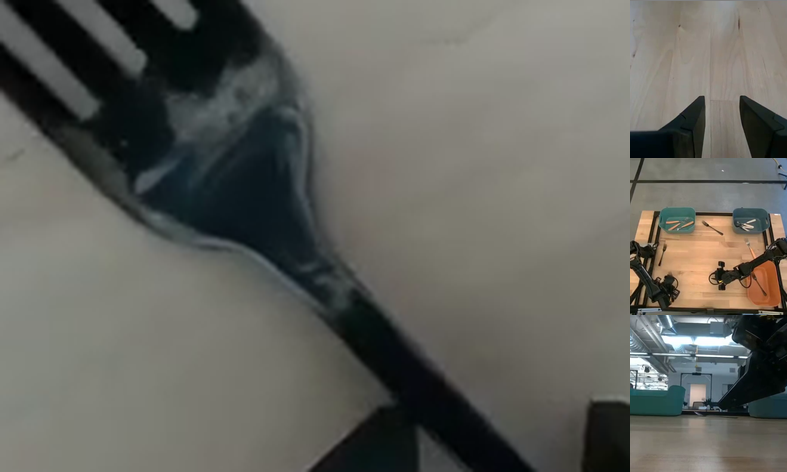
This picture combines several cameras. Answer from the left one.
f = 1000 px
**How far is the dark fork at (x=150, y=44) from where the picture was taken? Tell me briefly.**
It's roughly 10.2 cm from the lens.

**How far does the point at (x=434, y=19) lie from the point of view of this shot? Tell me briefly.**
It's roughly 10.0 cm from the lens.

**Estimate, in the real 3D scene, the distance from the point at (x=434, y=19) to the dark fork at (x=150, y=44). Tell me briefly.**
2.8 cm

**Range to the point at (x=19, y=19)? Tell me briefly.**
10.3 cm or so.

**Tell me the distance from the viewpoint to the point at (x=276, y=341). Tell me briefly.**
The point at (x=276, y=341) sits about 10.4 cm away.

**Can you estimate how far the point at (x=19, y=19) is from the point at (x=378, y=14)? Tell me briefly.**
3.6 cm or so.

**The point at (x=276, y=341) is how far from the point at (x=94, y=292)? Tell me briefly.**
Approximately 1.9 cm.

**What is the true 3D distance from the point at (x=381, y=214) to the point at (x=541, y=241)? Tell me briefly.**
That's roughly 1.7 cm.

